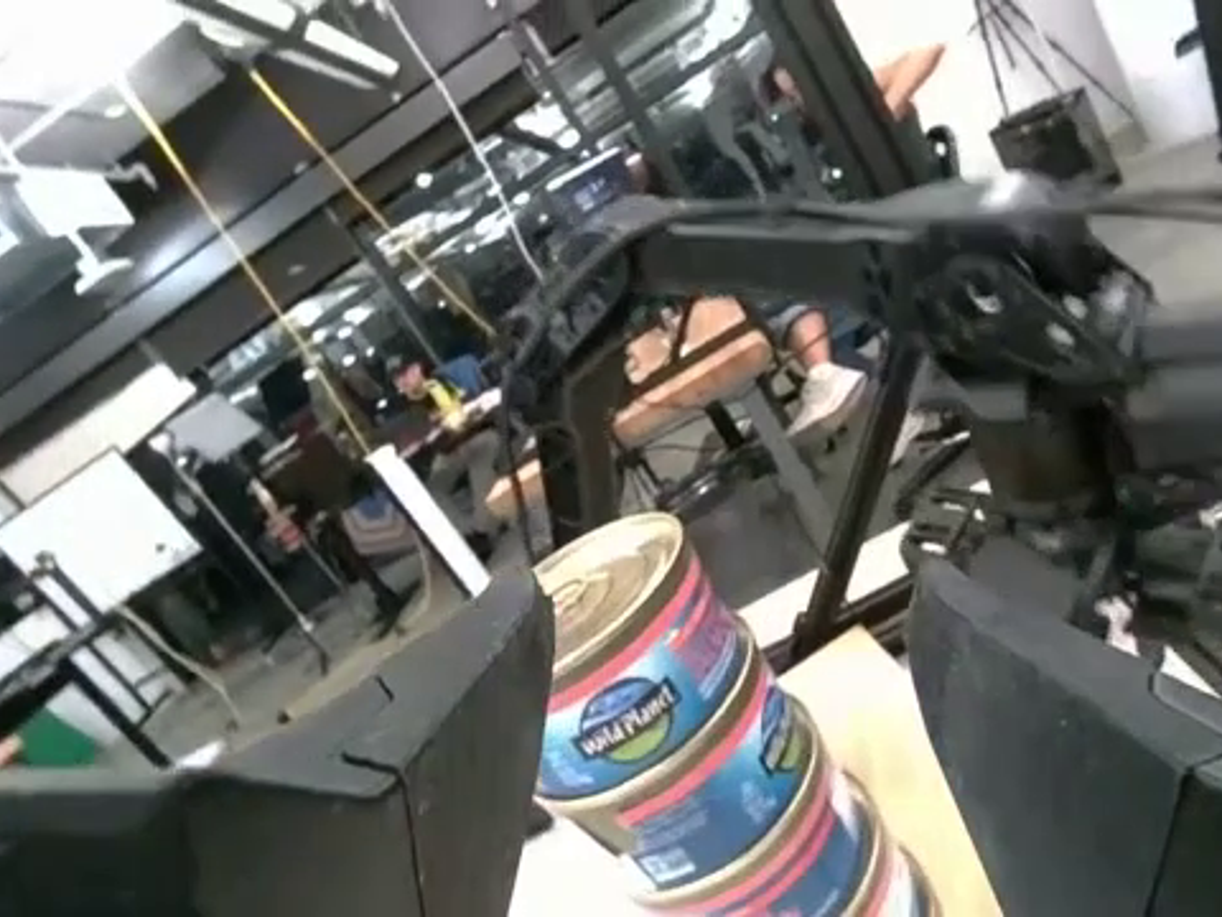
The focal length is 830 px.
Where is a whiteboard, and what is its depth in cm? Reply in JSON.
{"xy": [98, 523], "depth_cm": 421.3}
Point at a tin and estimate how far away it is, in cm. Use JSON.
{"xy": [653, 650], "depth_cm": 16.6}
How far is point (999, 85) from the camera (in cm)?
424.3
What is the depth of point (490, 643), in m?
0.081
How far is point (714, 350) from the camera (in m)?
1.904
